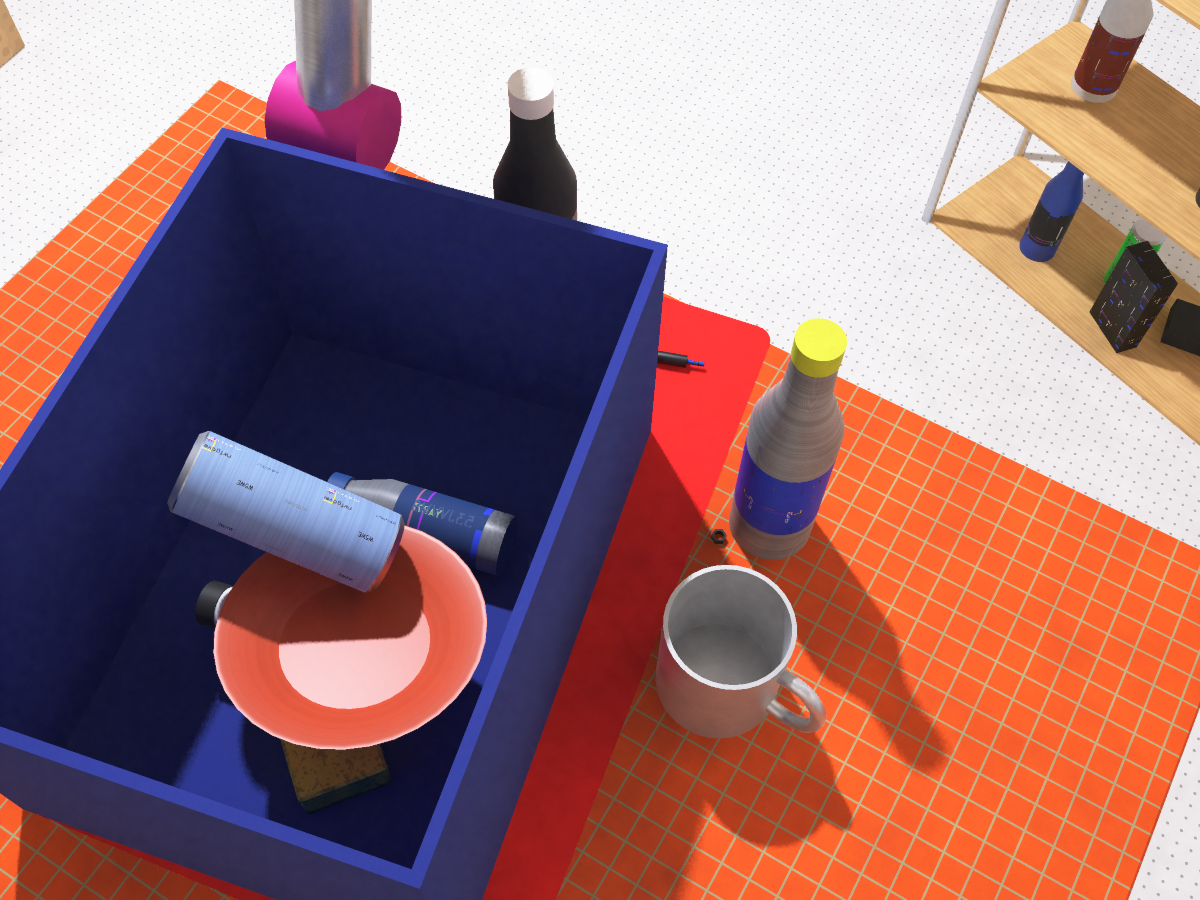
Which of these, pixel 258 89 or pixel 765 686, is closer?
pixel 765 686

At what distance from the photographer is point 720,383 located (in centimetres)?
100.0

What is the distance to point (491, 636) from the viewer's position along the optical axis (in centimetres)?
88.9

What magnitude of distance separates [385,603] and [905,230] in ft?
5.194

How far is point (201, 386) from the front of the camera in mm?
890

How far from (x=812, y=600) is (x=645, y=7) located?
1805 mm

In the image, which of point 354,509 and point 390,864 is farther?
point 354,509

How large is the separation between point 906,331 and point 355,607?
1.448 metres

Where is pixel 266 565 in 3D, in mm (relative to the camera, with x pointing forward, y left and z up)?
(811, 210, -73)

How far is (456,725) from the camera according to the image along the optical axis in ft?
2.810

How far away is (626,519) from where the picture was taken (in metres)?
0.939

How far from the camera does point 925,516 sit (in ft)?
3.096

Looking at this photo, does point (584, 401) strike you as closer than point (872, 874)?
No

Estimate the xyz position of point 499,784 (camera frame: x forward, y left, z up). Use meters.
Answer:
(0.740, 0.058, -0.192)

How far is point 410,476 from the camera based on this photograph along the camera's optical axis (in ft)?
3.121

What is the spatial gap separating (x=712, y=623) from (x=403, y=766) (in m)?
0.229

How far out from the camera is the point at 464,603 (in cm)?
80.1
